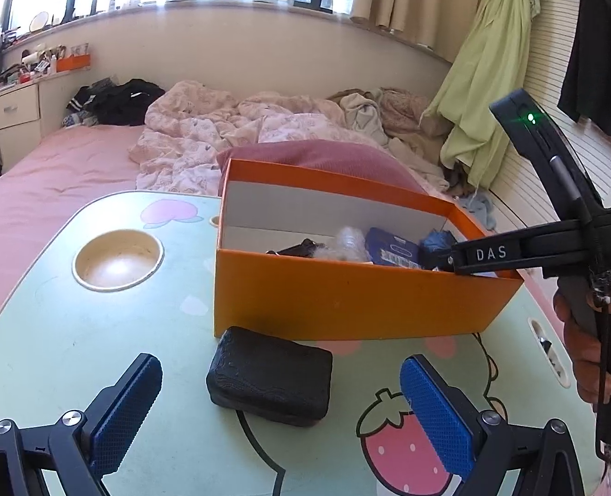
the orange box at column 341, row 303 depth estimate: 6.2 inches.
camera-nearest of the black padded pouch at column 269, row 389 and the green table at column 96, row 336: The black padded pouch.
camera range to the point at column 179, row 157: 26.1 inches.
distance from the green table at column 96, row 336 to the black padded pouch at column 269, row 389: 4.6 inches.
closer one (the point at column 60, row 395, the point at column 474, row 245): The point at column 60, row 395.
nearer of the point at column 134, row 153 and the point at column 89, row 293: The point at column 89, row 293.
